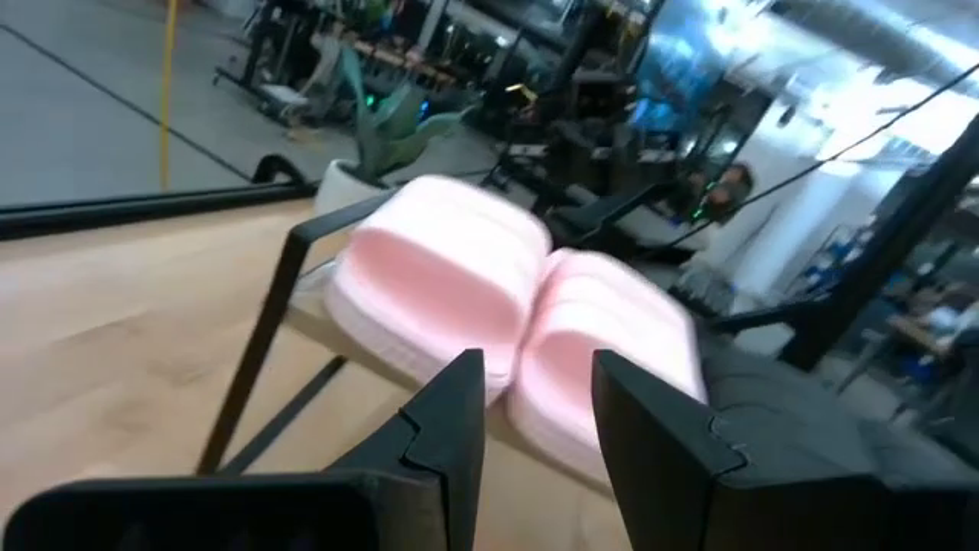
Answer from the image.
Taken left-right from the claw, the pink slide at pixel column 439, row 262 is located 4 centimeters left.
